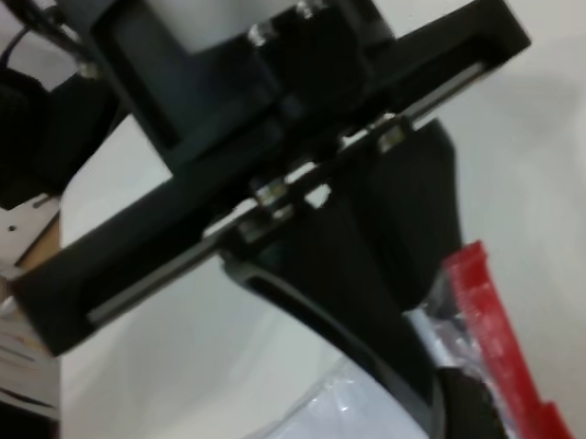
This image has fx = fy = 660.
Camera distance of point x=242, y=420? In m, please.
0.337 m.
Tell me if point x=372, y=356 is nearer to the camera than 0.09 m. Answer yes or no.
No.
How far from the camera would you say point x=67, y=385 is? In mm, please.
495 mm.
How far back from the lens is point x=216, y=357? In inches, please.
14.8 in.
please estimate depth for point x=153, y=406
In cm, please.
39.9 cm.
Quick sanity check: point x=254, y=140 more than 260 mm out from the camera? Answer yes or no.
No.
